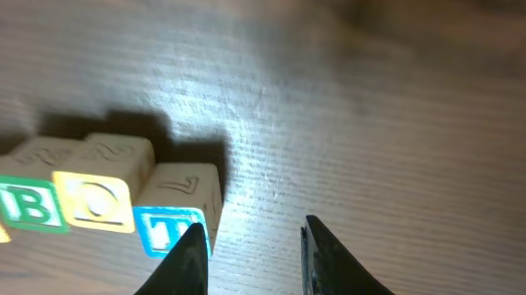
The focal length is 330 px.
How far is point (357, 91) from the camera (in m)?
0.13
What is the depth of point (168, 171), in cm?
15.1
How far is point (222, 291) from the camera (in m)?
0.20
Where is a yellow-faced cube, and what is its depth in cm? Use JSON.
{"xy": [102, 175], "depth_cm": 12.7}
